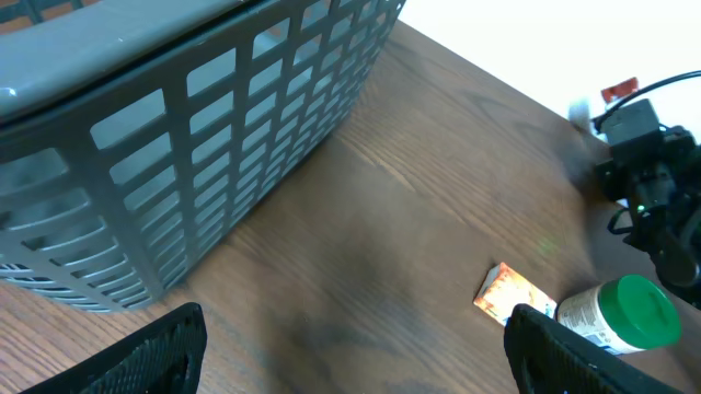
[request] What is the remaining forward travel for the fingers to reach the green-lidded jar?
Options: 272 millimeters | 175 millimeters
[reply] 175 millimeters
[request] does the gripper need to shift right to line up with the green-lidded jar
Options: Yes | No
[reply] Yes
